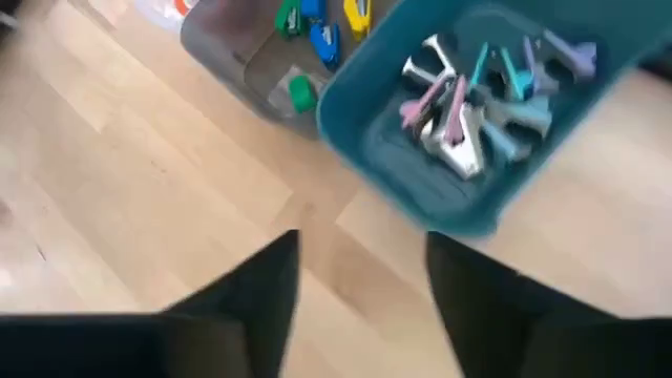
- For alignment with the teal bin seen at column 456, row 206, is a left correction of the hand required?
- no
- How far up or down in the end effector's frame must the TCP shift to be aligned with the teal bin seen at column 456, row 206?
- down by 0.055 metres
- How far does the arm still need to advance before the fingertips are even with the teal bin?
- about 0.157 metres
